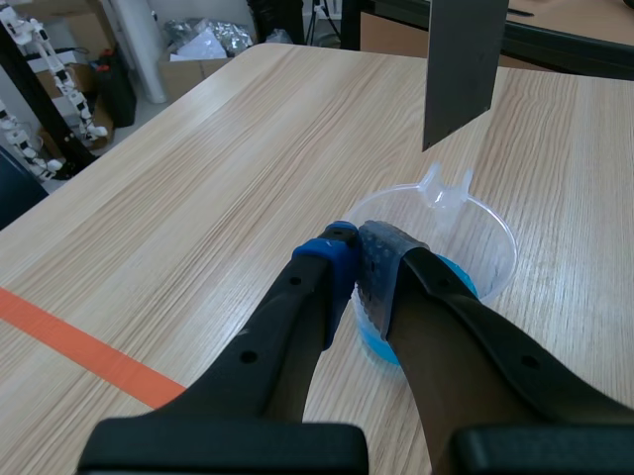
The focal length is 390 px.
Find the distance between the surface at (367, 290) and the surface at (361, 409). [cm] 13.7 centimetres
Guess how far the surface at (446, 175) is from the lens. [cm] 37.9 centimetres
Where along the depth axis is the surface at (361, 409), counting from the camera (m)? 0.235 metres
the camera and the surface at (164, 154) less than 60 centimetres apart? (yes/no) Yes
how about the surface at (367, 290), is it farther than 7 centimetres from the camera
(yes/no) Yes
